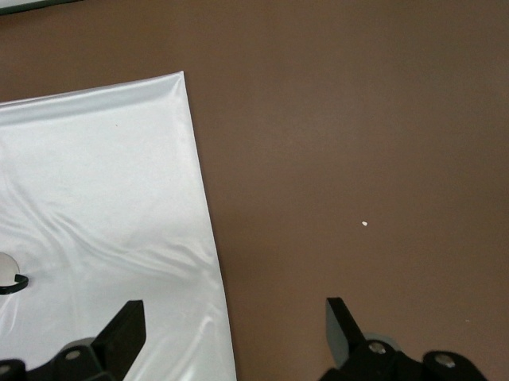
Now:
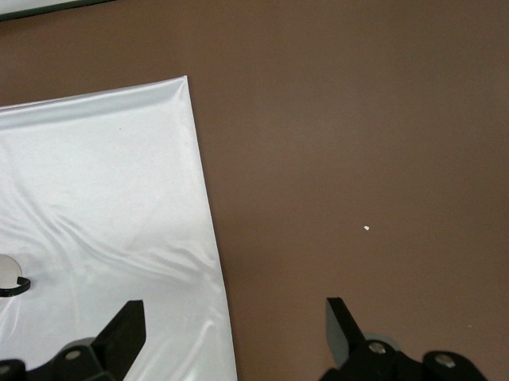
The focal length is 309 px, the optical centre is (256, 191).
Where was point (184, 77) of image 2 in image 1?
[181, 72]
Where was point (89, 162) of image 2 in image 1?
[86, 159]
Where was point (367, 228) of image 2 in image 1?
[365, 223]
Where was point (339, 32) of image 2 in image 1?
[337, 27]
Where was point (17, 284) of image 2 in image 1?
[15, 282]
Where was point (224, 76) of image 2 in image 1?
[221, 71]
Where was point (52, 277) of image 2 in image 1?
[50, 274]
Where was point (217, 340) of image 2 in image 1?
[216, 336]
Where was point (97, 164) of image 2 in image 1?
[94, 161]
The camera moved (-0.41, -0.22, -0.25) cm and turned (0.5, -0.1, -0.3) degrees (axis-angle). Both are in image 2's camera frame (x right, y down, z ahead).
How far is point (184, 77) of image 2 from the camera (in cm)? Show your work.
Match in image 1: (181, 72)
Lens distortion: small
With the camera's turn undone = (181, 72) rotated by (-0.5, 0.1, 0.3) degrees = (182, 75)
Shift in x = 182 - 184 = -2 px, too small to triangulate
Estimated depth ~ 59.6 cm
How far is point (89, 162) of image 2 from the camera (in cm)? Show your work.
Match in image 1: (86, 159)
Lens distortion: small
With the camera's turn undone = (86, 159) rotated by (-0.5, 0.1, 0.3) degrees = (87, 161)
Shift in x = 87 - 89 = -2 px, too small to triangulate
Estimated depth ~ 60.8 cm
